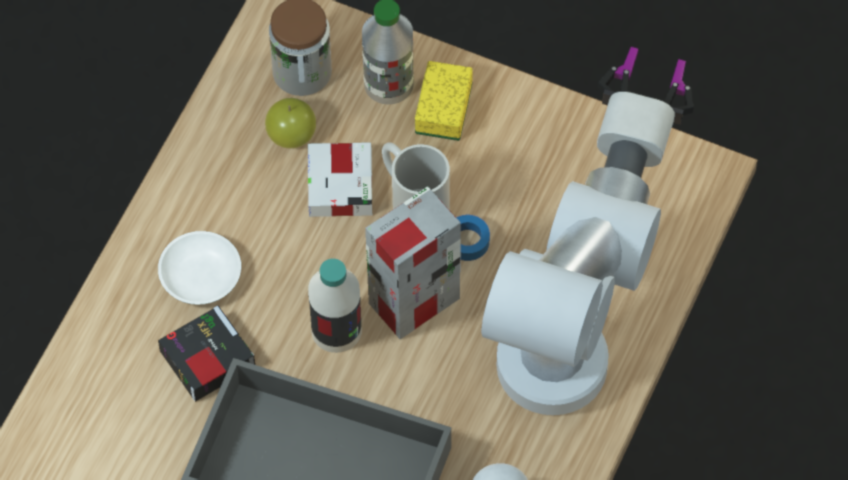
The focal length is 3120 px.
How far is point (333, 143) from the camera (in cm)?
374.2
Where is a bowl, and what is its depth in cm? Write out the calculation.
Position in the image: (199, 268)
Edges: (171, 295), (226, 240)
Span in the image = √((226 − 171)² + (295 − 240)²) = 78 px
Physical span ≈ 9.3 cm
Distance = focal length × physical span ÷ span in the image = 3120 × 9.3 ÷ 78 = 372.0 cm
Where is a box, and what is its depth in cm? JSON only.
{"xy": [413, 262], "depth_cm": 350.7}
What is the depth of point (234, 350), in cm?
360.3
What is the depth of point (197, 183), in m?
3.748
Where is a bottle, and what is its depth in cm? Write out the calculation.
Position in the image: (335, 307)
Edges: (310, 307), (360, 303)
Span in the image = √((360 − 310)² + (307 − 303)²) = 50 px
Physical span ≈ 5.7 cm
Distance = focal length × physical span ÷ span in the image = 3120 × 5.7 ÷ 50 = 355.7 cm
